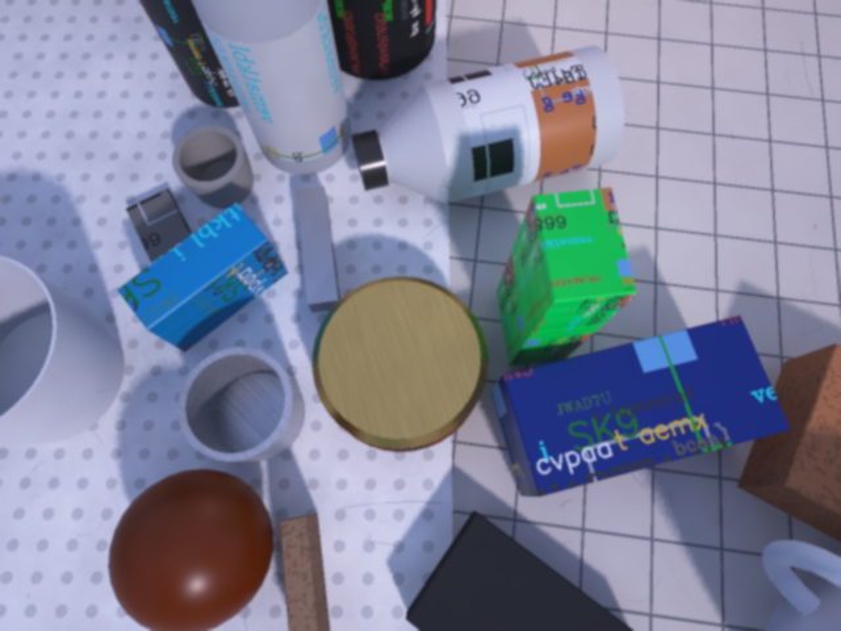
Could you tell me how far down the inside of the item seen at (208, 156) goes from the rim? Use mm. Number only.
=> 26
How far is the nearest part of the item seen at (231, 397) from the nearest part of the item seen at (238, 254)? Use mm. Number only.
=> 27
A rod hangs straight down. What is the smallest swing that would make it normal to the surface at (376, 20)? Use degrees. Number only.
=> 90
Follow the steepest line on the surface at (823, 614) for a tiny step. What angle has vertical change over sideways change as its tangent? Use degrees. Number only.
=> 88
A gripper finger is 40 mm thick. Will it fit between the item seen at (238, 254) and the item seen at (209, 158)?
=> no
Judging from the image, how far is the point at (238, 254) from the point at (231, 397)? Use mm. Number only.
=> 76
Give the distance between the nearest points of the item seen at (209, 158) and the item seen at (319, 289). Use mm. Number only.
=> 28
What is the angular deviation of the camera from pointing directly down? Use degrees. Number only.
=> 17
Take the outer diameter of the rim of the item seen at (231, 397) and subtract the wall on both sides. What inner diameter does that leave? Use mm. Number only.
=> 45
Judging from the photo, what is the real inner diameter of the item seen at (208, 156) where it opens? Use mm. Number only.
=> 31
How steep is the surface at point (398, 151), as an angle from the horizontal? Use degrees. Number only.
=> 44
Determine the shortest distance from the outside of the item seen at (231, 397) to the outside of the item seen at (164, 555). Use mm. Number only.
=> 5
